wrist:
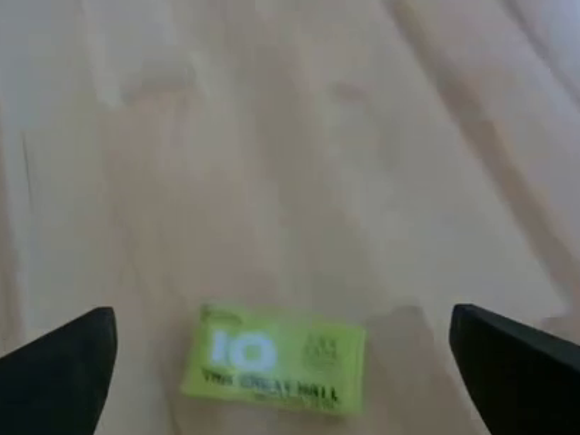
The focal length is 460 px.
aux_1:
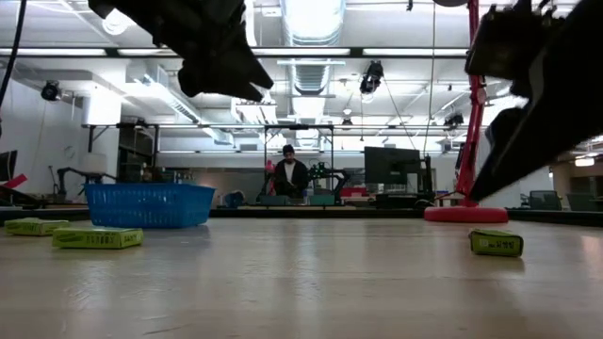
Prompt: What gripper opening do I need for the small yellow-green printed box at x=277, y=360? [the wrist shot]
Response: 26 millimetres

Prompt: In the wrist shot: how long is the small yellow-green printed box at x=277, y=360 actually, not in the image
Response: 53 millimetres

